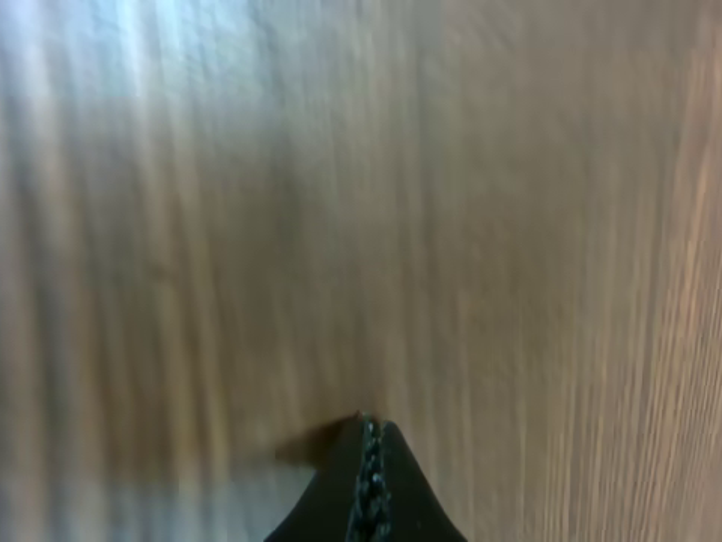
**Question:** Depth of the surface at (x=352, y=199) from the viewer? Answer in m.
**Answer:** 0.076

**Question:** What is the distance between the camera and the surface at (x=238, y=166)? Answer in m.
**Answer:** 0.069

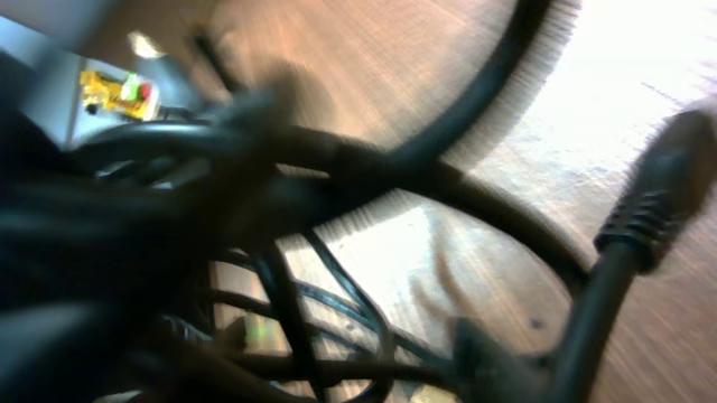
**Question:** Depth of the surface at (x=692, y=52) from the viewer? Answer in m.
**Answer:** 0.105

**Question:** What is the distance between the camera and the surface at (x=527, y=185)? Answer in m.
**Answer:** 0.136

